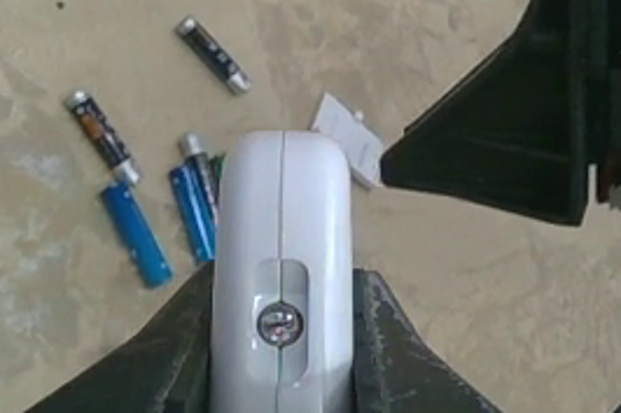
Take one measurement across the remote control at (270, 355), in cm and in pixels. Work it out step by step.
Physical size: about 1.6 cm
Endpoints: (211, 355), (351, 355)
Apparent size = 351 - 211 = 140 px
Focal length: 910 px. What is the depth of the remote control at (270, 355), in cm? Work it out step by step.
Depth = focal length * physical size / apparent size = 910 * 1.6 / 140 = 10.4 cm
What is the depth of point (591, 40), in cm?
28.6
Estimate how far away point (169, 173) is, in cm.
37.8
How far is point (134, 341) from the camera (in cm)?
10.8
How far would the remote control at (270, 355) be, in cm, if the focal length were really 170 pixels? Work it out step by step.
Depth = focal length * physical size / apparent size = 170 * 1.6 / 140 = 1.9 cm
